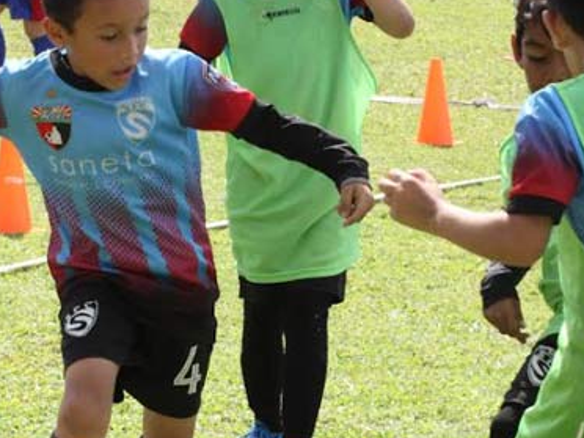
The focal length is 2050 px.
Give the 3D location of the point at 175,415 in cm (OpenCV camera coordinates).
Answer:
(-28, 46, 487)

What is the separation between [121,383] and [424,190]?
1.37 metres

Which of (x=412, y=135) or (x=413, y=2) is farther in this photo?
(x=413, y=2)

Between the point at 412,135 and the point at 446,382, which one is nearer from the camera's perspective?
the point at 446,382

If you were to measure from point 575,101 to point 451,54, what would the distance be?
10.6 metres

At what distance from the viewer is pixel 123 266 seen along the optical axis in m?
4.78

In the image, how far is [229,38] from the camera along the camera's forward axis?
578 cm

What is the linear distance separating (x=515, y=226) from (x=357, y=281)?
4455 mm

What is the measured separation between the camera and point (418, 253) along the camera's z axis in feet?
28.6

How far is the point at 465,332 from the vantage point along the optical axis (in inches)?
295

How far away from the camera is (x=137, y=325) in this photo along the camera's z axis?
15.8 feet

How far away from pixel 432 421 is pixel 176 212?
191cm

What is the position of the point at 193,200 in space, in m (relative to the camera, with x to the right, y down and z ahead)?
(-0.23, -0.04, 4.88)

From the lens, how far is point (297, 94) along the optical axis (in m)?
5.79

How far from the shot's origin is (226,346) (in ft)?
23.9

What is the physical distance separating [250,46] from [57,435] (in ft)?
4.94

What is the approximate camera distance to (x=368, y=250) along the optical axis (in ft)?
28.7

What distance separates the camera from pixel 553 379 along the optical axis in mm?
3993

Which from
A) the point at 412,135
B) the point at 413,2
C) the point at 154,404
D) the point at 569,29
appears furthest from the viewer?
the point at 413,2

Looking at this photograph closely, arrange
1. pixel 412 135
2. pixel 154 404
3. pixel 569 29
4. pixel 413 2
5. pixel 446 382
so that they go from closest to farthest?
pixel 569 29 → pixel 154 404 → pixel 446 382 → pixel 412 135 → pixel 413 2

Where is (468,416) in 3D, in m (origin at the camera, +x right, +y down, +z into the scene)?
(0.55, 0.62, 6.53)

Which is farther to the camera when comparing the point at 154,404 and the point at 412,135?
the point at 412,135

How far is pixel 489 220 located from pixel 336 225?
81.5 inches
